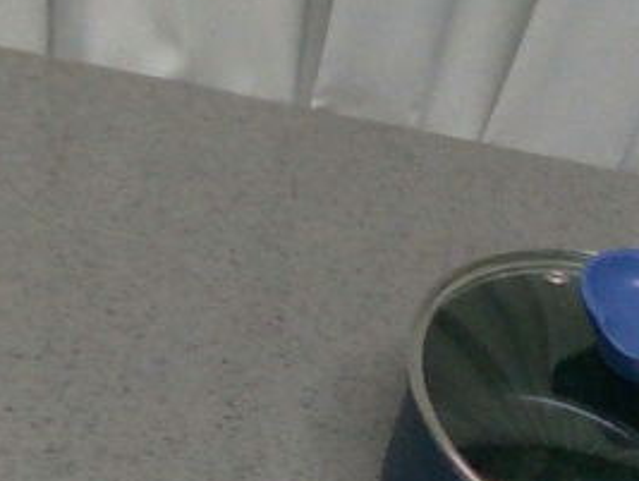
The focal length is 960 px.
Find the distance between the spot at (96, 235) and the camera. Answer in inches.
21.2 in, roughly.
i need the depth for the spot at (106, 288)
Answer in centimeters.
Its depth is about 50.3 cm.
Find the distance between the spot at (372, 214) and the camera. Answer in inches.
Maybe 23.7 in.
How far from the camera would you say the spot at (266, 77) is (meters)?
It's roughly 0.679 m from the lens.
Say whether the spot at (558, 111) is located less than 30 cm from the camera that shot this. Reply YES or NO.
NO
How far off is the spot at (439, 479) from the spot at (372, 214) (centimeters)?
They're about 27.4 cm apart.
